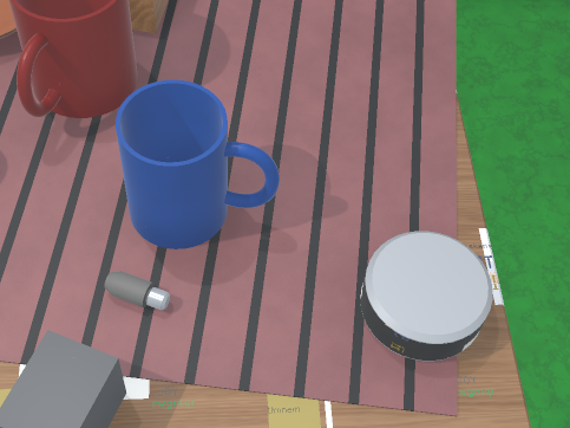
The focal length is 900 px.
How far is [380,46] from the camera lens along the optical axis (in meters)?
0.76

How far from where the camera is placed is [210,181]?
1.925 feet

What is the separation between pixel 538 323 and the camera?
5.527ft

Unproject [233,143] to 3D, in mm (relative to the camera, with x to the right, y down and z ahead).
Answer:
(-34, -46, 583)

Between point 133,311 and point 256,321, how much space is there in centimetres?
8.3

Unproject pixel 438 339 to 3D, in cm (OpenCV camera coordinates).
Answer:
(9.8, 8.0, 57.1)

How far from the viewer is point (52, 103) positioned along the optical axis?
0.67m

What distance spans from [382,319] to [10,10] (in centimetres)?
41.7

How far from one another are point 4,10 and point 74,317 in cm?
29.8

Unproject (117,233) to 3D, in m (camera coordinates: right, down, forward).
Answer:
(-0.120, 0.014, 0.641)

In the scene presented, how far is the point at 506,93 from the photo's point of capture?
6.569 feet

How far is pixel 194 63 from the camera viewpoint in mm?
736

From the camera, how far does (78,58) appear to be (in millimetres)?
644

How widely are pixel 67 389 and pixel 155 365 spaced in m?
0.08

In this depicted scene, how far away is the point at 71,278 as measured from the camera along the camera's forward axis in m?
0.62

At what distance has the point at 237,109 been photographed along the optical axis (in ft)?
2.33
